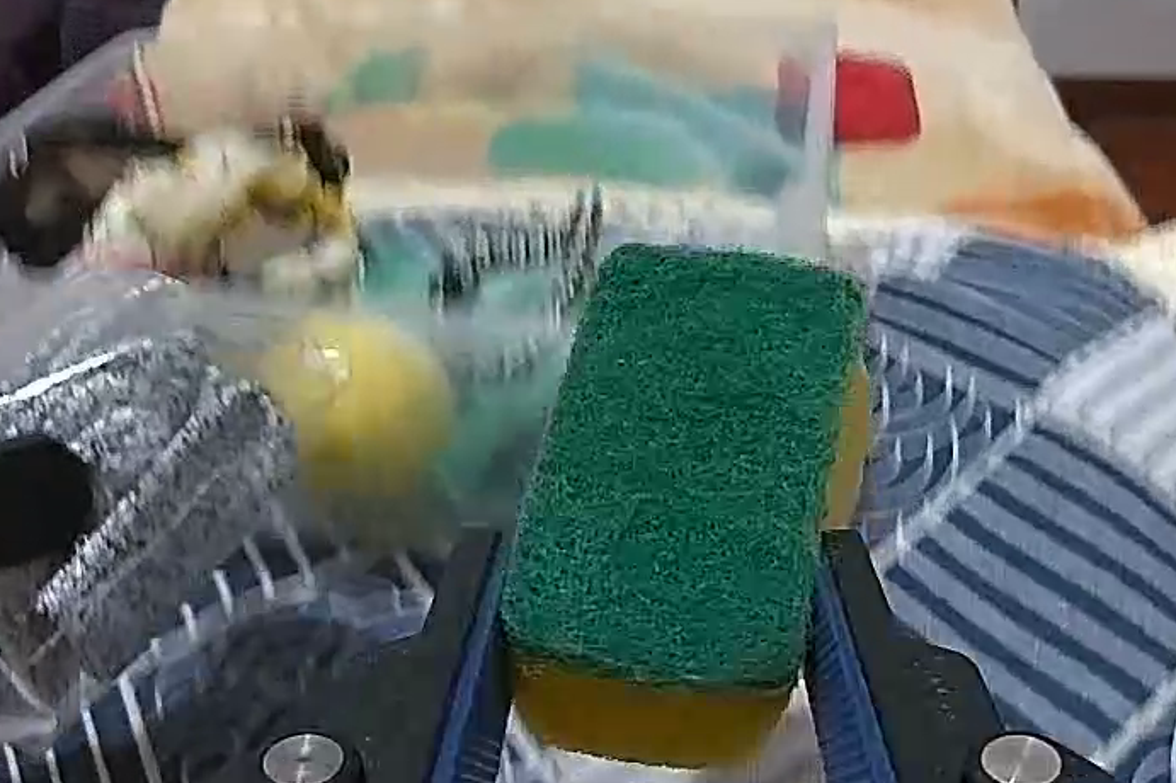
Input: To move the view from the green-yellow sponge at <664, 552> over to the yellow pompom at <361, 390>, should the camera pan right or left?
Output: Left.
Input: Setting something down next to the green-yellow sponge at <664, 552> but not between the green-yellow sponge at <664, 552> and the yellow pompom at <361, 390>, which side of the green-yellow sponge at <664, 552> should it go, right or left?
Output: Right.
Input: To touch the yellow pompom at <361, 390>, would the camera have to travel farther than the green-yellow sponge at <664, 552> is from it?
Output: Yes.
